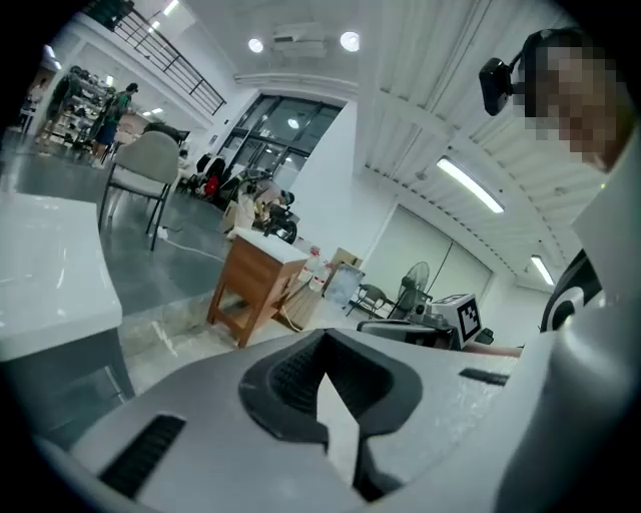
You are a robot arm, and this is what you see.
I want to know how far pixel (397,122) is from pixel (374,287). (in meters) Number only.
2.812
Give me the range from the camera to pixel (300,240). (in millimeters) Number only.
2789
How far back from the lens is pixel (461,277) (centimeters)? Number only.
310.2
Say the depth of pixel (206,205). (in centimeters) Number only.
340.7
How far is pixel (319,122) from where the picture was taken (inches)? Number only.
148.8
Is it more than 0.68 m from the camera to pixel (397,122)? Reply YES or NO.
YES
